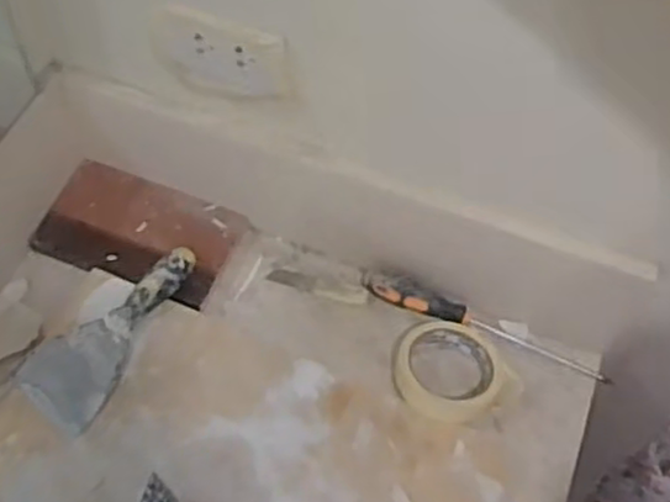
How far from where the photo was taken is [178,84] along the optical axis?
30.75 inches

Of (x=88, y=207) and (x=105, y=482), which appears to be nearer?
(x=105, y=482)

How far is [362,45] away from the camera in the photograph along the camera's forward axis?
2.269ft

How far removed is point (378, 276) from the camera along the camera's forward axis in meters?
0.862

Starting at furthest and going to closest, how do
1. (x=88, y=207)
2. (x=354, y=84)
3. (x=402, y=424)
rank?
(x=88, y=207) → (x=402, y=424) → (x=354, y=84)

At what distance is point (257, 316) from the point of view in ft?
2.848

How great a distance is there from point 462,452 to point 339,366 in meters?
0.137

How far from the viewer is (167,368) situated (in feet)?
2.667

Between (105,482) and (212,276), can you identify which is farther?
(212,276)

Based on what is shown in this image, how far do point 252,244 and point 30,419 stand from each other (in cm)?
28.0

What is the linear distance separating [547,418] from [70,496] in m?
0.439

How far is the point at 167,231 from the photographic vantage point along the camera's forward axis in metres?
0.900

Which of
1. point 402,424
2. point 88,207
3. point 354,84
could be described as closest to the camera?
point 354,84

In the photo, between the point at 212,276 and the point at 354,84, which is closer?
the point at 354,84

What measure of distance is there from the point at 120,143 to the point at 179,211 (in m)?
0.094

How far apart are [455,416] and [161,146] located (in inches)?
15.37

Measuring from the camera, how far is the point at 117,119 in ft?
2.767

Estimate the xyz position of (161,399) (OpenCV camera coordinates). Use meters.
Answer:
(-0.161, 0.137, 0.797)

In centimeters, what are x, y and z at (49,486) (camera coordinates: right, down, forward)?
(-24.8, 20.4, 74.7)

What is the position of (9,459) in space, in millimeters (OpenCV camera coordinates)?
(-289, 185, 759)

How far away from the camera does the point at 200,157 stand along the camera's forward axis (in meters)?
0.866

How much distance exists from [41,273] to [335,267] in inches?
11.86

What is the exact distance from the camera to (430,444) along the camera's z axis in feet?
2.604
